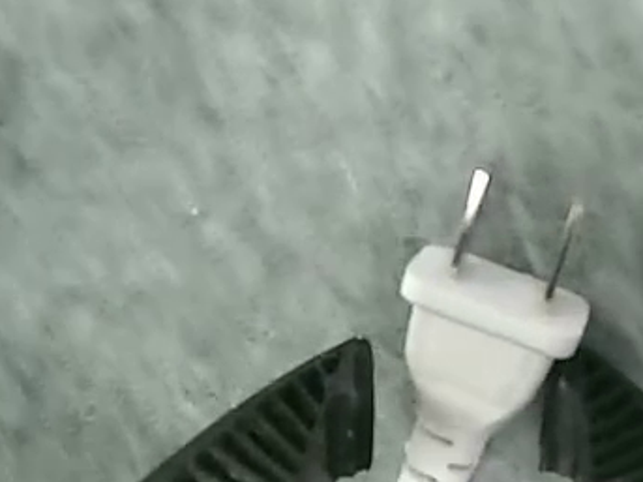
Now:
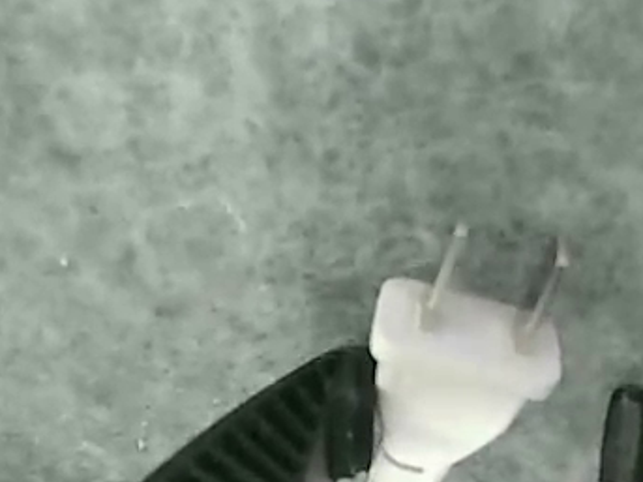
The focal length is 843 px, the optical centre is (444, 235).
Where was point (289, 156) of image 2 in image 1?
[404, 127]
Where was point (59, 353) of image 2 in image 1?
[176, 304]
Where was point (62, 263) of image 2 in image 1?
[193, 213]
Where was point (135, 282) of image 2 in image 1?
[255, 240]
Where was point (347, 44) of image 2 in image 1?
[462, 25]
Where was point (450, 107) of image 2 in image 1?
[551, 88]
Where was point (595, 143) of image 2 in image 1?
out of view
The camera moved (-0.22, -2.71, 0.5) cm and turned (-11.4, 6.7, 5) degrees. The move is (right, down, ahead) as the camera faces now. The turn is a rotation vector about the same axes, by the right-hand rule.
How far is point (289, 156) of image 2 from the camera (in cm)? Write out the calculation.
In image 1: (404, 127)
Lens distortion: small
Without the rotation = (404, 127) rotated by (11.4, -6.7, -5) degrees = (282, -44)
Shift in y = -44 - 156 = -200 px
Pixels from centre = -44 - 235 = -279 px
Depth = (focal length * move down - pixels from centre * move ahead) / shift = (843 * (-2.71) - (-279) * 0.5) / (-200) = (-2284.53 - (-139.5)) / (-200) = -2145.03 / (-200) = 10.7 cm
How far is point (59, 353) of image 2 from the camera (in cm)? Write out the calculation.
In image 1: (176, 304)
Lens distortion: small
Without the rotation = (176, 304) rotated by (11.4, -6.7, -5) degrees = (62, 164)
Shift in y = 164 - 353 = -189 px
Pixels from centre = 164 - 235 = -71 px
Depth = (focal length * move down - pixels from centre * move ahead) / shift = (843 * (-2.71) - (-71) * 0.5) / (-189) = (-2284.53 - (-35.5)) / (-189) = -2249.03 / (-189) = 11.9 cm
